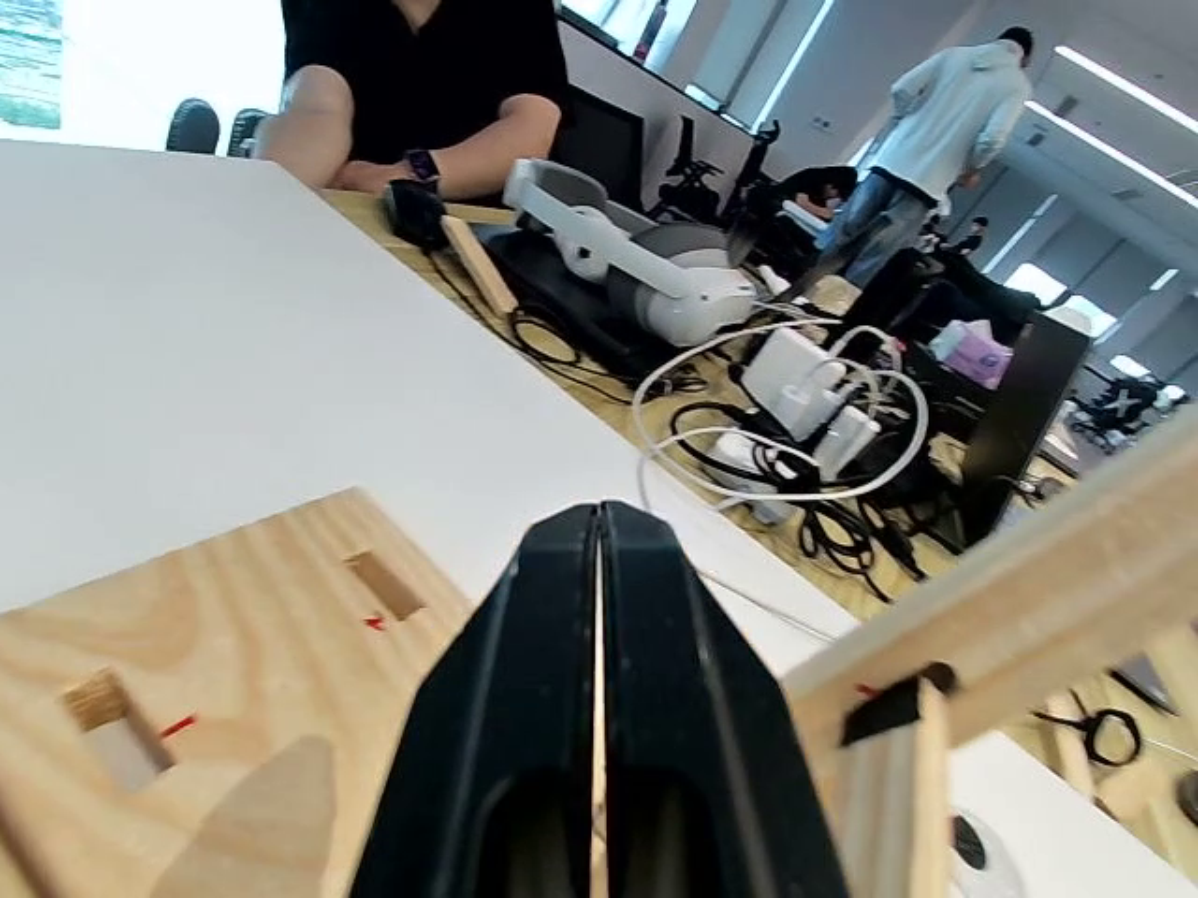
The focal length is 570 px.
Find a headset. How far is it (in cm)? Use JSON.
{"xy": [671, 279], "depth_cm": 53.4}
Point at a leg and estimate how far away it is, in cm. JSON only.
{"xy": [322, 116], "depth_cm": 78.2}
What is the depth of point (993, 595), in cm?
13.0
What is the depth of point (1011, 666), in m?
0.132
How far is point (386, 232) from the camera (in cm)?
54.8
